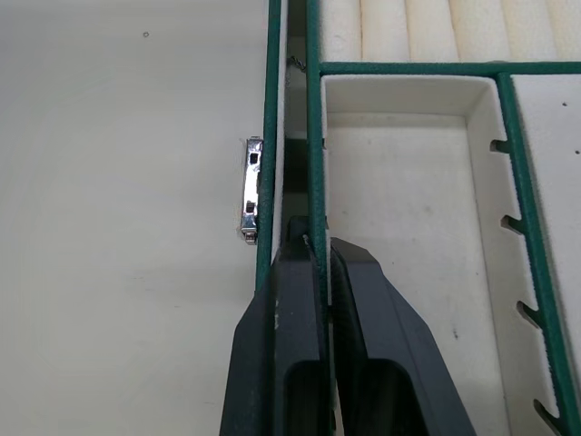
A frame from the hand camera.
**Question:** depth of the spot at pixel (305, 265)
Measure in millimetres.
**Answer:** 72 mm

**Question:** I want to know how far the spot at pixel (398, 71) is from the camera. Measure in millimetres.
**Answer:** 107 mm

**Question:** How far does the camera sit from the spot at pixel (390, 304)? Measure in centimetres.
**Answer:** 6.7 cm

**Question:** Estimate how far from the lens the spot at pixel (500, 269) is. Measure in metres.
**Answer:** 0.103 m

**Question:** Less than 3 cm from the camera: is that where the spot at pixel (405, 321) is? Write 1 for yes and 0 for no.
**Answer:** 0

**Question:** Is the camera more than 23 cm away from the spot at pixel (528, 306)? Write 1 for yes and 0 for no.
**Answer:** 0

